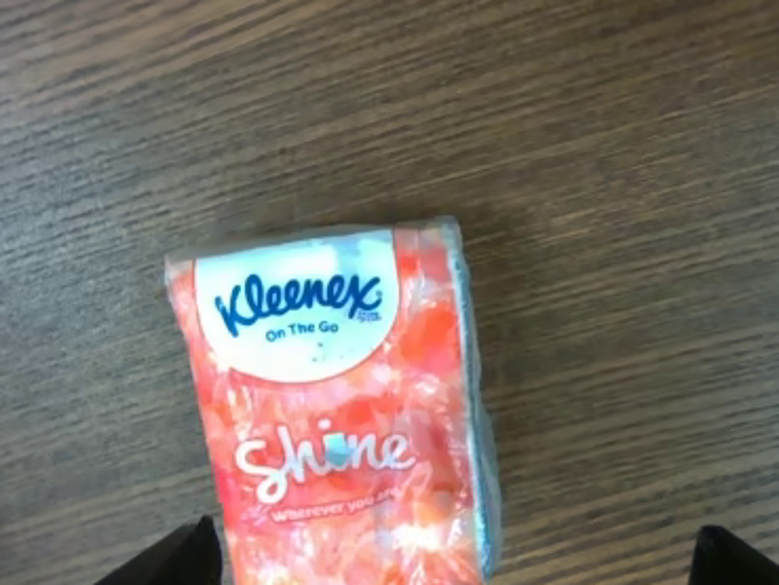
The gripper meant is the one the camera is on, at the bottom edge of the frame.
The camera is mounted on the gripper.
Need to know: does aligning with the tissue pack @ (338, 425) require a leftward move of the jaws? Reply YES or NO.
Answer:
YES
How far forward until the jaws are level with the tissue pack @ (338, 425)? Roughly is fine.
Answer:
around 0.03 m
